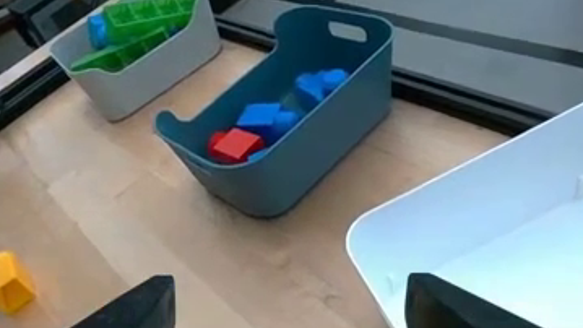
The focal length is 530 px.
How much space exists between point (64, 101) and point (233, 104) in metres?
0.323

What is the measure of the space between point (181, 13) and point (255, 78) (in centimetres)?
17.9

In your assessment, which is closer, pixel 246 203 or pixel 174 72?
pixel 246 203

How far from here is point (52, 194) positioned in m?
0.566

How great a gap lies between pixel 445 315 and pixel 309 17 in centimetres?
47.7

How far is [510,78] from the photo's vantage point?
6.154ft

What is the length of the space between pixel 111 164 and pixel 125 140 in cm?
4.0

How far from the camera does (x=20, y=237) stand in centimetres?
52.6

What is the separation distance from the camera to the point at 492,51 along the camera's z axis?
2.012 metres

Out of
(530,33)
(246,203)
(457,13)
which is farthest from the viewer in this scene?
(457,13)

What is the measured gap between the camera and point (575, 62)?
1.848m

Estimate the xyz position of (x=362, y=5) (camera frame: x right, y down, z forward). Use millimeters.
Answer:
(318, -723, 2517)

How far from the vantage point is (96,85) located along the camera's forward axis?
0.601 m

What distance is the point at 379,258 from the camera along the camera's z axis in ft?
1.072

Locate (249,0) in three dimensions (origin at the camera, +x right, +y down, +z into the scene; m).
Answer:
(-0.239, -0.880, 2.913)

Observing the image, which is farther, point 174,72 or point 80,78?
point 174,72

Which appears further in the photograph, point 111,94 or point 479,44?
point 479,44

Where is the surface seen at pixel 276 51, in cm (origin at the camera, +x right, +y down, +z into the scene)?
(-1.7, -11.4, 54.8)

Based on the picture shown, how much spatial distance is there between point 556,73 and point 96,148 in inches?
65.69

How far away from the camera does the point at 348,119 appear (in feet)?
1.450

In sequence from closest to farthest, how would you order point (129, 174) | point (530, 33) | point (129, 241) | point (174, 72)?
point (129, 241)
point (129, 174)
point (174, 72)
point (530, 33)

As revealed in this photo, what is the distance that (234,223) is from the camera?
45.2cm

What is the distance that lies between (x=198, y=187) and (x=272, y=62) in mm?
150
